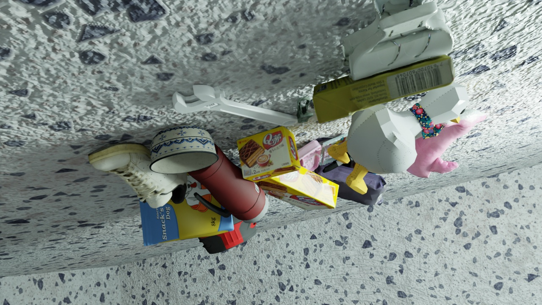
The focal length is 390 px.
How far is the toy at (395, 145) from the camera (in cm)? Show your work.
Edges: (336, 159), (465, 88)
Physical size parallel to the image plane: about 27.3 cm
Size in pixels = sqrt((465 - 336)^2 + (159 - 88)^2) = 147 px
Distance from the camera = focal length * physical size / size in pixels = 390 * 27.3 / 147 = 72.4 cm
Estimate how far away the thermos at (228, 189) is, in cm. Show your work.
Edges: (208, 166), (261, 218)
Physical size parallel to the image plane: about 15.4 cm
Size in pixels = sqrt((261 - 208)^2 + (218 - 166)^2) = 74 px
Distance from the camera = focal length * physical size / size in pixels = 390 * 15.4 / 74 = 81.2 cm
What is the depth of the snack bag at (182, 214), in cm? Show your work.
Edges: (142, 232), (233, 217)
Physical size parallel to the image plane: about 21.5 cm
Size in pixels = sqrt((233 - 142)^2 + (232 - 217)^2) = 92 px
Distance from the camera = focal length * physical size / size in pixels = 390 * 21.5 / 92 = 91.1 cm
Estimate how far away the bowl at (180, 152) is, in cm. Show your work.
Edges: (150, 149), (215, 149)
Physical size parallel to the image plane: about 11.2 cm
Size in pixels = 215 - 150 = 65 px
Distance from the camera = focal length * physical size / size in pixels = 390 * 11.2 / 65 = 67.2 cm
